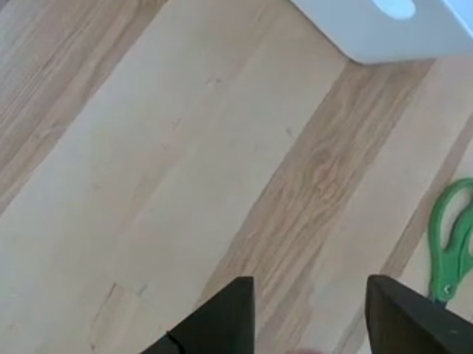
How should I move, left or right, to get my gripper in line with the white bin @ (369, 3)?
right

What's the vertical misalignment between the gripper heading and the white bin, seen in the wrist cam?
2.9 inches up

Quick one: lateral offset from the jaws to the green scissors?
4.1 inches to the right

